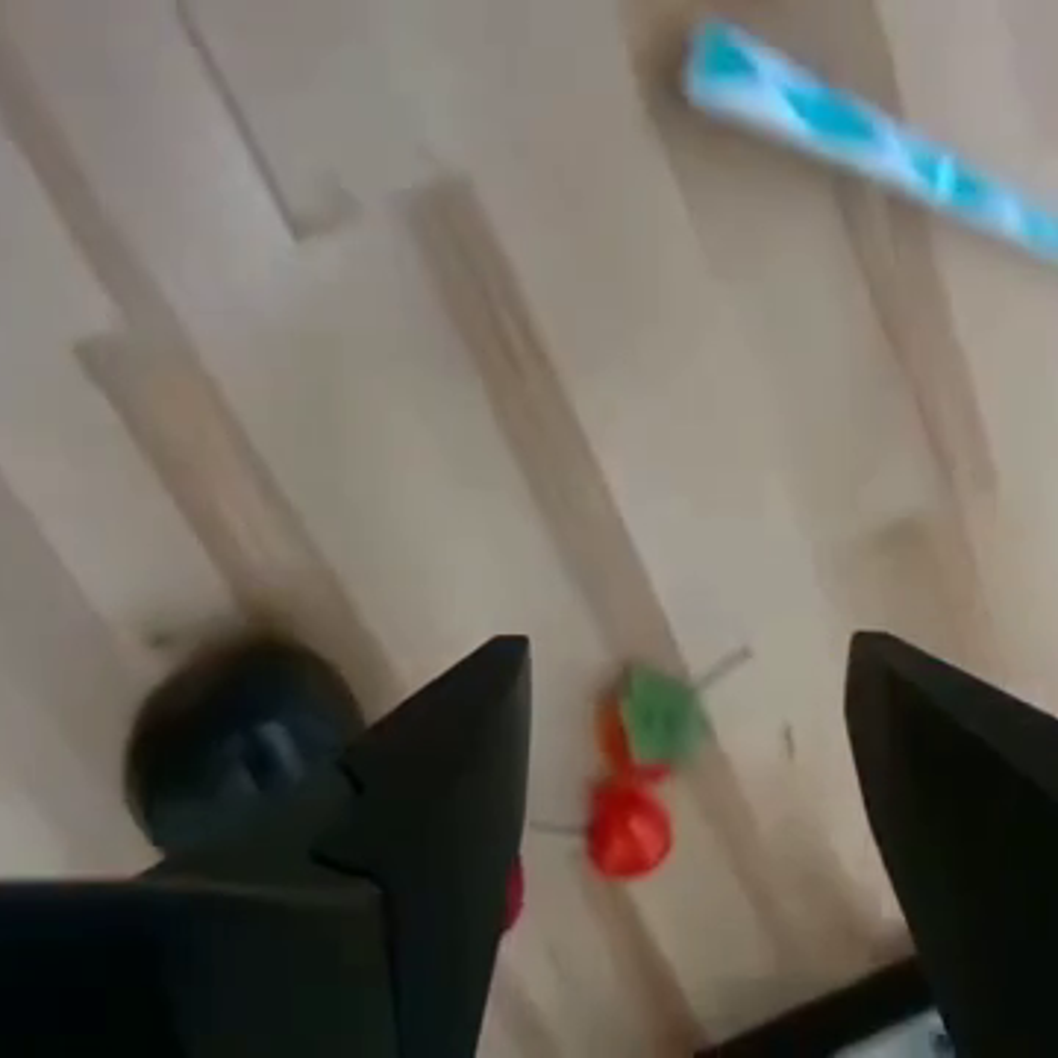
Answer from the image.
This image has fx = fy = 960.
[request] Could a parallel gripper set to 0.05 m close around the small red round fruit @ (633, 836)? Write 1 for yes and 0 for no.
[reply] 1
